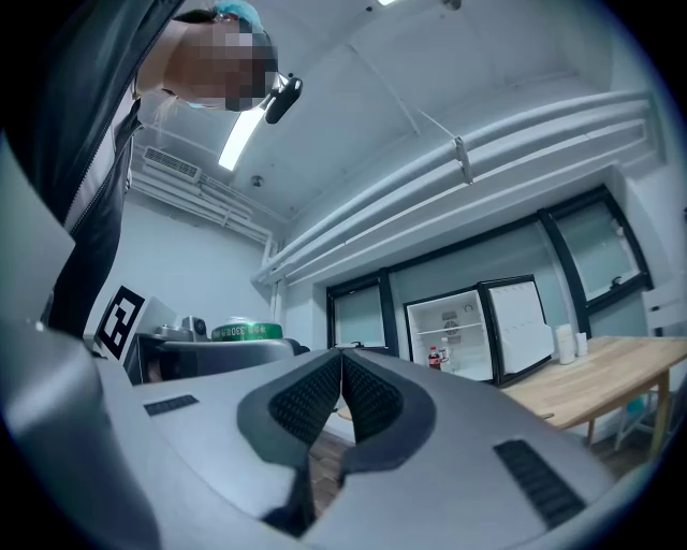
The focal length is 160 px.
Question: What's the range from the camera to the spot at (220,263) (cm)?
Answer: 206.3 cm

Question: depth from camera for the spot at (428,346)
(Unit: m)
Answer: 0.876 m

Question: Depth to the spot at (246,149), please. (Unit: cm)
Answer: 168.1 cm

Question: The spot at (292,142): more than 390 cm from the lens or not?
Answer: No

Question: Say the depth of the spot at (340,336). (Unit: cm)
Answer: 201.3 cm

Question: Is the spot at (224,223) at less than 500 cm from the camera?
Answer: Yes

